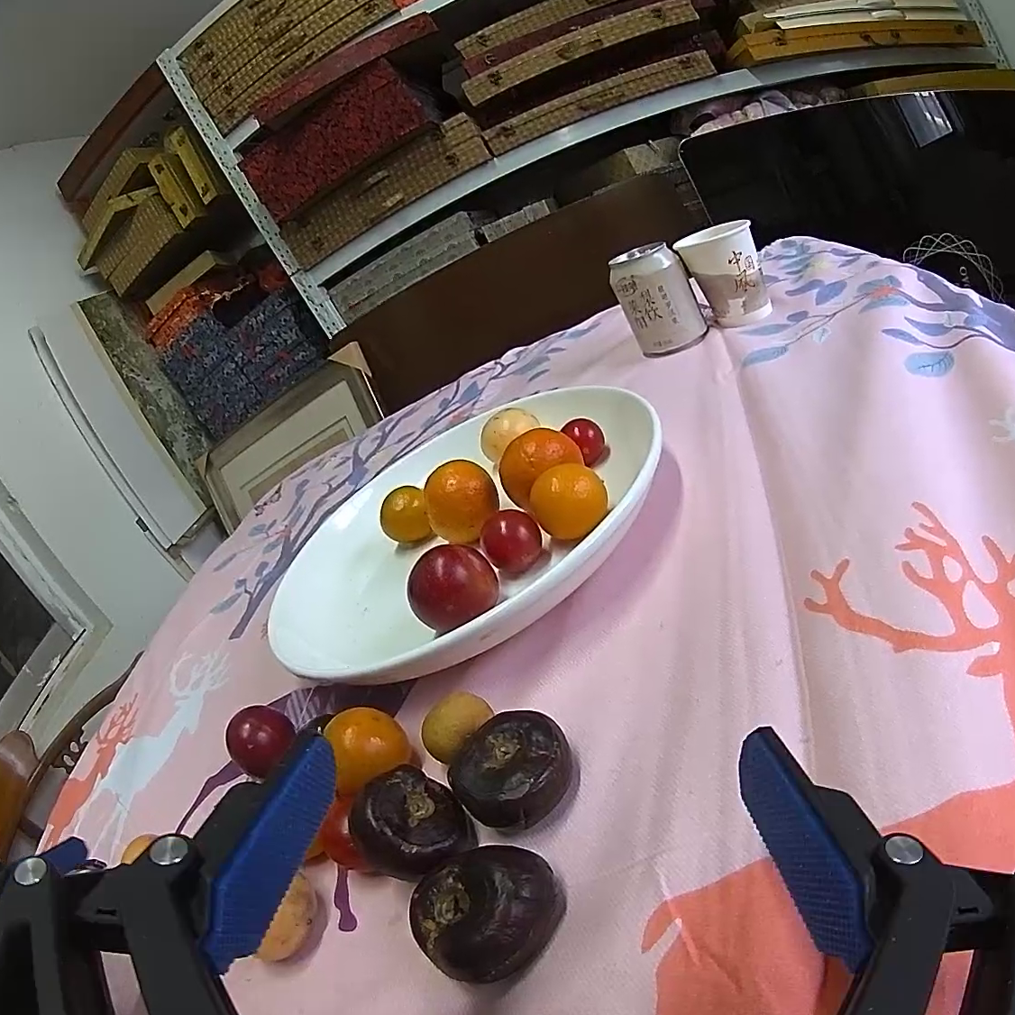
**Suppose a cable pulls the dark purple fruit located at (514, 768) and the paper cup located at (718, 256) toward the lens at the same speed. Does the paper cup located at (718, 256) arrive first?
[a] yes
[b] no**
b

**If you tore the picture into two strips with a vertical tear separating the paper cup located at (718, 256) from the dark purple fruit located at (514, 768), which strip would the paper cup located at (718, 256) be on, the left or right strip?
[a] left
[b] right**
b

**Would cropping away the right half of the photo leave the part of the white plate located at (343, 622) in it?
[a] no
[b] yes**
b

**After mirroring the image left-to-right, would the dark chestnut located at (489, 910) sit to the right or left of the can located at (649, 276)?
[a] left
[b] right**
b

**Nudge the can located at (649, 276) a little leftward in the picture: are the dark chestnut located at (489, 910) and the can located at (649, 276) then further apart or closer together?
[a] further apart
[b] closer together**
b

